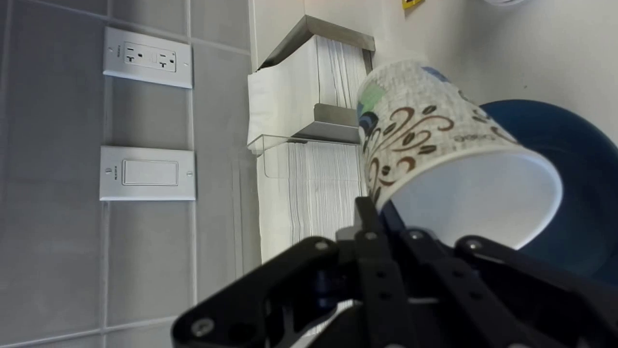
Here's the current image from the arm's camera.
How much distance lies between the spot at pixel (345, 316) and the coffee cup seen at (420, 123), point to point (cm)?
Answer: 9.8
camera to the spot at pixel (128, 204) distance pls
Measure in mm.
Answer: 460
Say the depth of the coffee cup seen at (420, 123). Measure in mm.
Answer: 159
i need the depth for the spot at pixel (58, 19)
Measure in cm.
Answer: 48.4
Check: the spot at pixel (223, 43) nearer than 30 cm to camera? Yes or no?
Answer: no
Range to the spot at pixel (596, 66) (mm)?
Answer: 278
